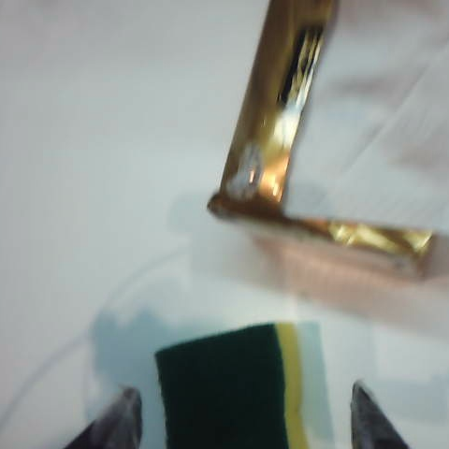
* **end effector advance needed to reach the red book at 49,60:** not visible
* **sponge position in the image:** 231,394
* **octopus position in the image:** not in this picture
